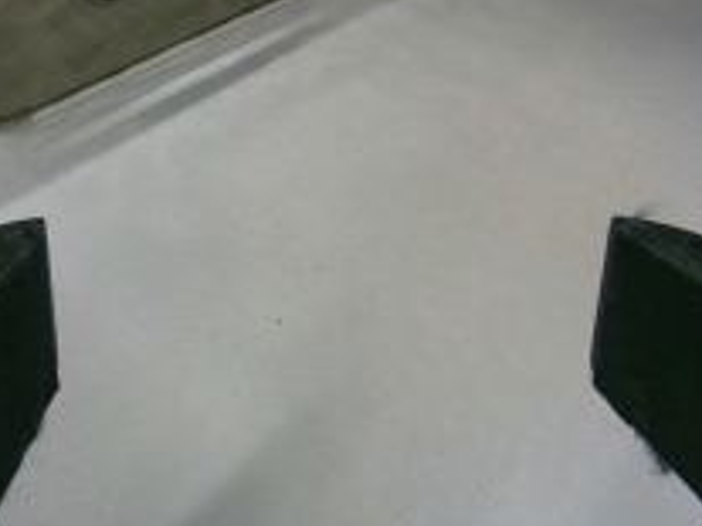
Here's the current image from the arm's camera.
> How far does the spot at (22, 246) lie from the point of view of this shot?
Approximately 0.08 m.
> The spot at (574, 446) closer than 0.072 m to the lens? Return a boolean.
False
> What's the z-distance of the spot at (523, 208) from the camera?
Depth: 0.23 m.
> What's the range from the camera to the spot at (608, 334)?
Roughly 0.10 m.
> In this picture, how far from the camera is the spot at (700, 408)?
It's about 0.08 m away.
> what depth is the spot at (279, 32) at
The depth is 0.27 m.
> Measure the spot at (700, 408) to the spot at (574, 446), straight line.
Just about 0.10 m.
